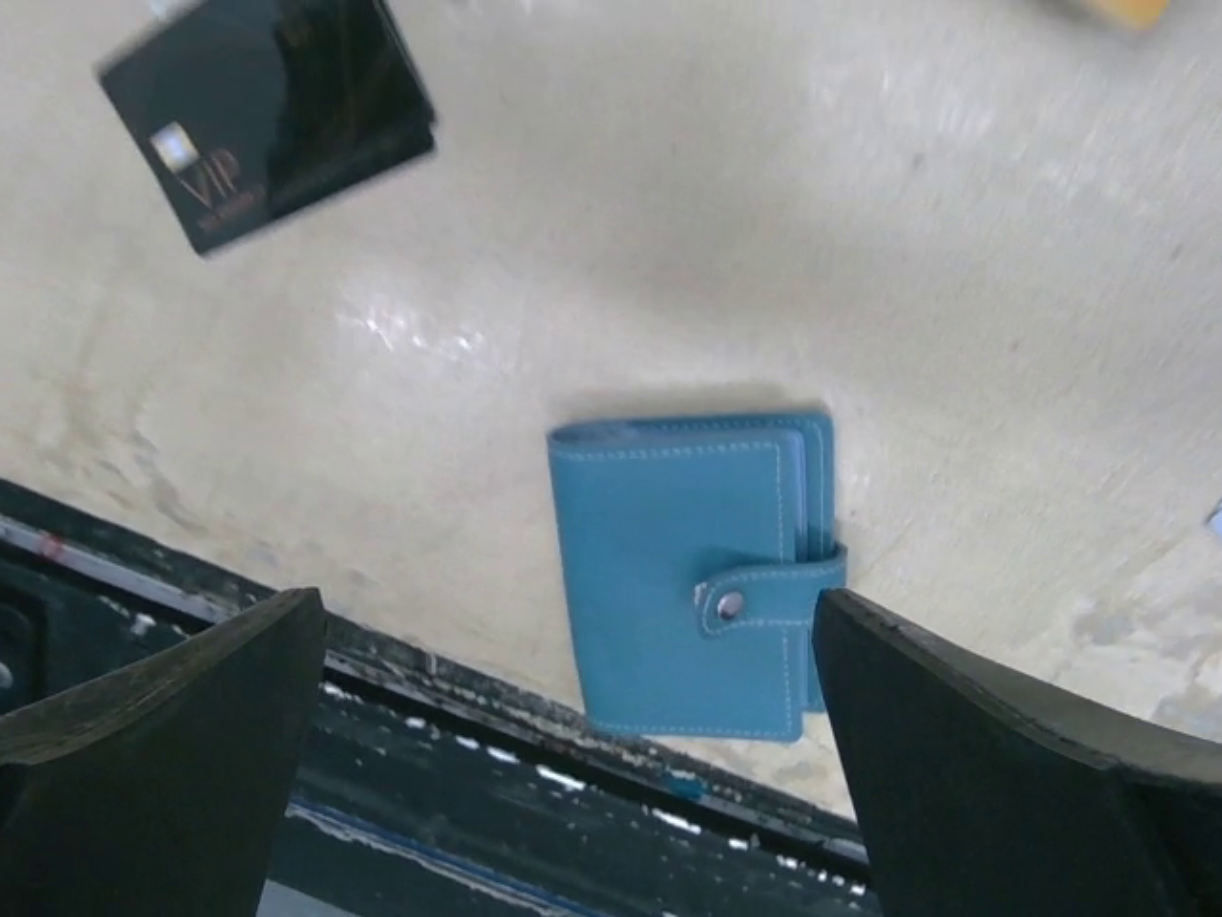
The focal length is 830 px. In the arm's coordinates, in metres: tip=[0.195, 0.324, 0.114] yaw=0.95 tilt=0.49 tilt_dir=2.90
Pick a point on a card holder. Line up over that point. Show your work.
Card holder: at (701, 549)
Going straight down, the gripper lands at: (633, 451)
Gap right in the picture ~ 0.021 m
Gap up in the picture ~ -0.029 m
Picture right, in the arm's axes = (cos(yaw), sin(yaw)) = (cos(0.95), sin(0.95)) = (0.582, 0.813)
Picture up, in the arm's axes = (-sin(yaw), cos(yaw)) = (-0.813, 0.582)
Move = gap right * picture right + gap up * picture up = 0.021 * (0.582, 0.813) + (-0.029) * (-0.813, 0.582) = (0.036, 0.000) m
Target = tip + move = (0.195, 0.324) + (0.036, 0.000) = (0.231, 0.324) m
Length of the move = sqrt(0.036**2 + 0.000**2) = 0.036 m
Already lined up (within 0.02 m)? 0.036 >= 0.02, so no
